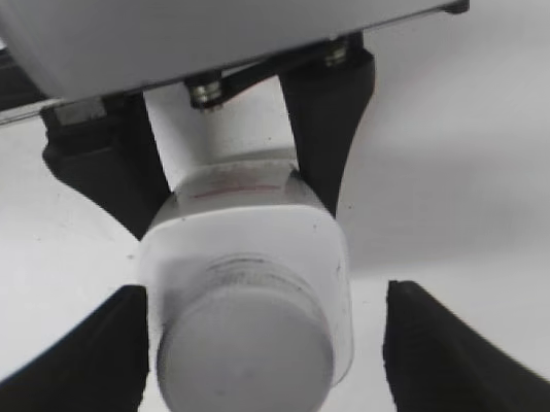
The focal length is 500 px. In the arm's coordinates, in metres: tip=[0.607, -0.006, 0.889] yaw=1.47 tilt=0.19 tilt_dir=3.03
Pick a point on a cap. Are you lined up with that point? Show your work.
Cap: at (247, 375)
Going straight down, the gripper lands at: (269, 322)
Offset right in the picture ≈ -0.005 m
Offset up in the picture ≈ -0.004 m
Picture right, in the arm's axes = (cos(yaw), sin(yaw)) = (cos(1.47), sin(1.47)) = (0.101, 0.995)
Picture up, in the arm's axes = (-sin(yaw), cos(yaw)) = (-0.995, 0.101)
Move = offset right × picture right + offset up × picture up = -0.005 × (0.101, 0.995) + (-0.004) × (-0.995, 0.101) = (0.003, -0.005) m
Goal = tip + move = (0.607, -0.006) + (0.003, -0.005) = (0.610, -0.011) m
Length of the move = √(0.003² + (-0.005)²) = 0.006 m
Lined up (within 0.02 m)? 0.006 < 0.02, so yes
